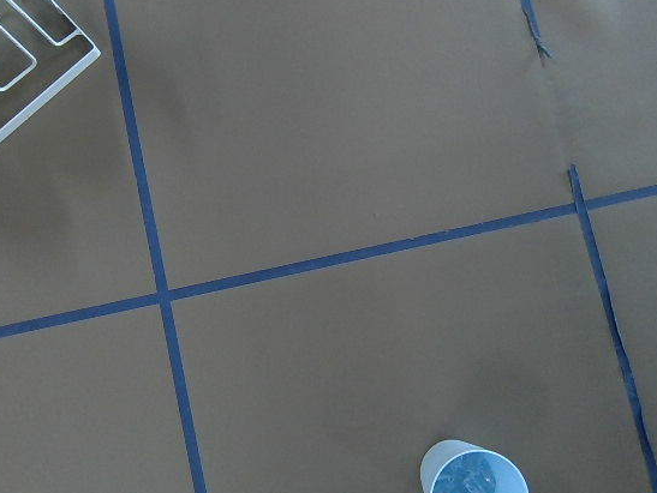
1. what is distance of the spot at (191, 335) to the camera
Roughly 503 mm
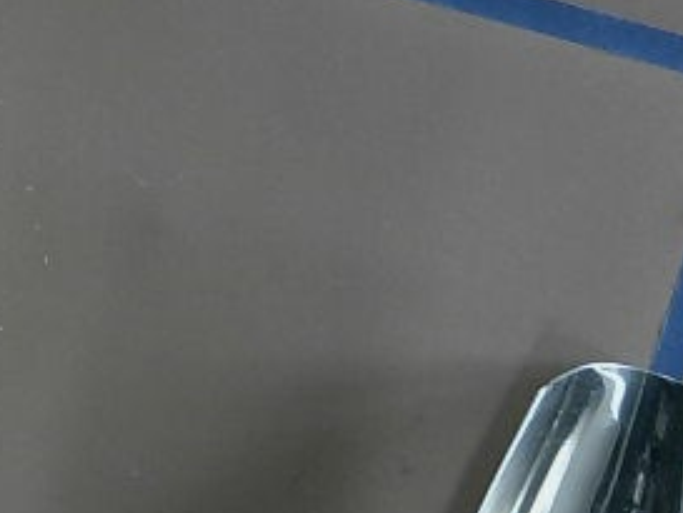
2. what is distance of the spot at (514, 261) to the camera
Roughly 338 mm
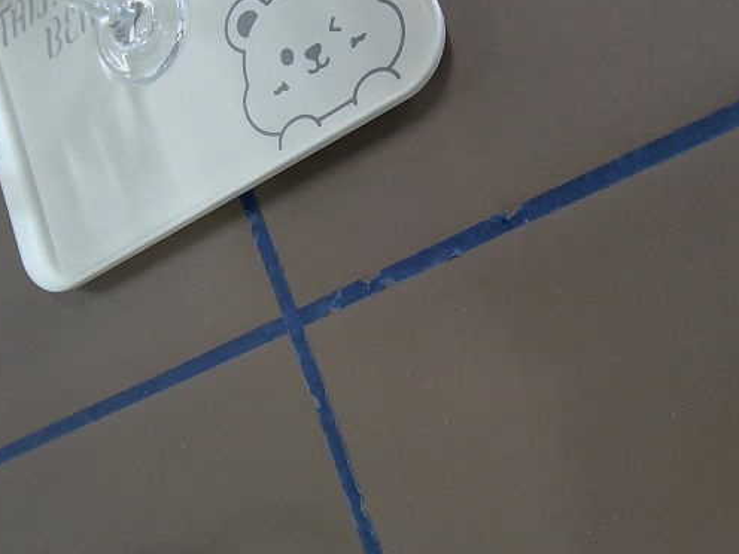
3. what is distance of the spot at (641, 216) to the camera
Roughly 292 mm
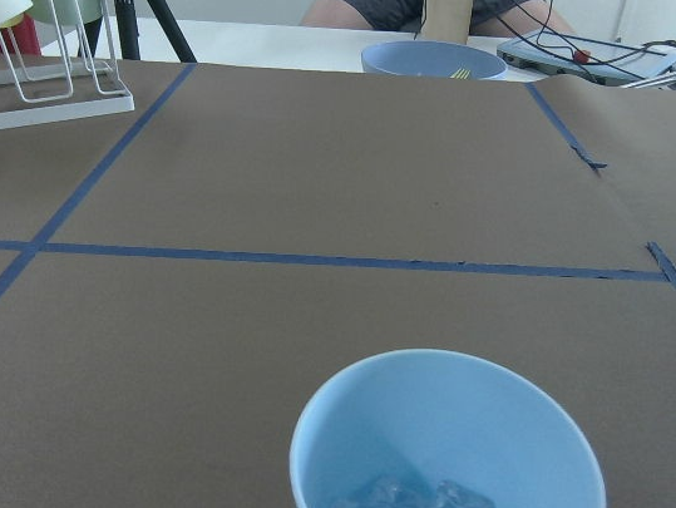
4. what is distance of the spot at (405, 8) to the camera
Roughly 1412 mm
